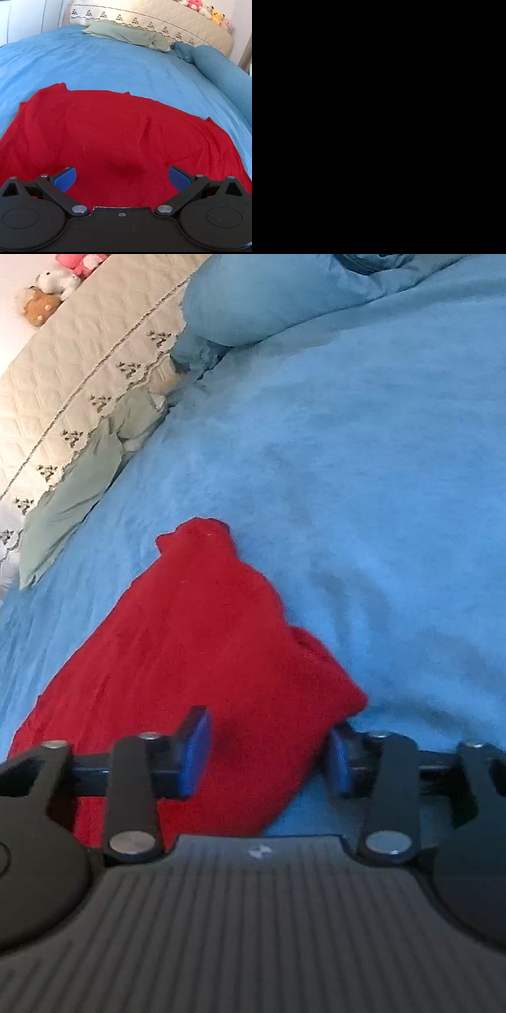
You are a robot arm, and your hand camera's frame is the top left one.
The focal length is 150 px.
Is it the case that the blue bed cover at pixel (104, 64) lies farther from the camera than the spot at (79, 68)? yes
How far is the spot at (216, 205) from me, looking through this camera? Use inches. 2 in
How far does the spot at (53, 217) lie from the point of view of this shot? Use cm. 5 cm
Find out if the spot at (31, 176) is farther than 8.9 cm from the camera yes
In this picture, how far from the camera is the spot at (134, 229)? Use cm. 5 cm
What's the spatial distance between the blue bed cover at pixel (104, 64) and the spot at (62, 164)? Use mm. 384 mm
